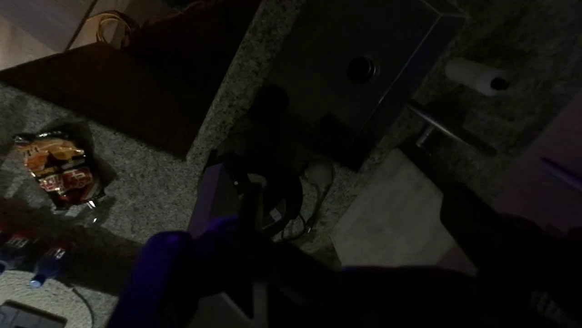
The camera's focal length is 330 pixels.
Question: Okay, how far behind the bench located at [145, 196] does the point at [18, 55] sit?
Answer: Around 27.7 in

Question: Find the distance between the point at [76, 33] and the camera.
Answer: Around 24.0 in

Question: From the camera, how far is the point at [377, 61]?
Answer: Around 41.3 in

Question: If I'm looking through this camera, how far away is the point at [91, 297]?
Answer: Around 39.8 in

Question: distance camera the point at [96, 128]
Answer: Around 35.7 in

